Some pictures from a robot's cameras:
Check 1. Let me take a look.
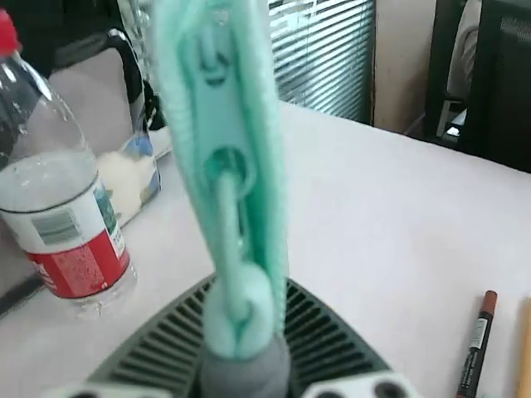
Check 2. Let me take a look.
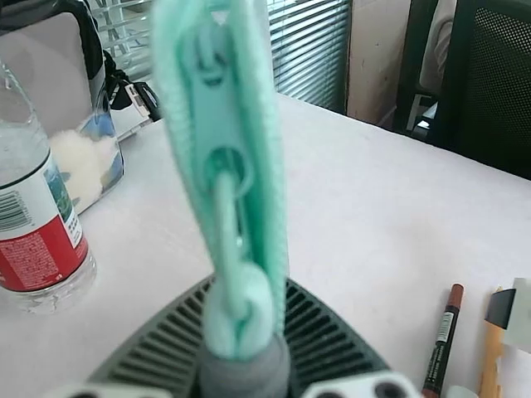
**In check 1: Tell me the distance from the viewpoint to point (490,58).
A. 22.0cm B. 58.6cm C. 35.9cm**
B

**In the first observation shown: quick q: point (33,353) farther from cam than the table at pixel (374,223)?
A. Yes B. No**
B

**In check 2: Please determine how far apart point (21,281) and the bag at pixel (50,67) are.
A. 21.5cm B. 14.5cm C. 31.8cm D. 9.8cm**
B

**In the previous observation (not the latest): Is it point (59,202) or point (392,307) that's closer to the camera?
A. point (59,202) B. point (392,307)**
A

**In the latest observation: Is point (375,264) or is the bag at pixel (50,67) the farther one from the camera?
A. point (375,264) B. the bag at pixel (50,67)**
A

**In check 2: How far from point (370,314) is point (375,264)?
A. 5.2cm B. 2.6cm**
A

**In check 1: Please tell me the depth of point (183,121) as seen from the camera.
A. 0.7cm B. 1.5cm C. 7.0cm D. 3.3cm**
C

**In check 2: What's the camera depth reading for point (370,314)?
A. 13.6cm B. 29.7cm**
B

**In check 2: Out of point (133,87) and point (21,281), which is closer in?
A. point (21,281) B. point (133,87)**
A

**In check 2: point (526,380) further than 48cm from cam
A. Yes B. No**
B

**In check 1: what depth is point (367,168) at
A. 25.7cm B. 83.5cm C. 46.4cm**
C

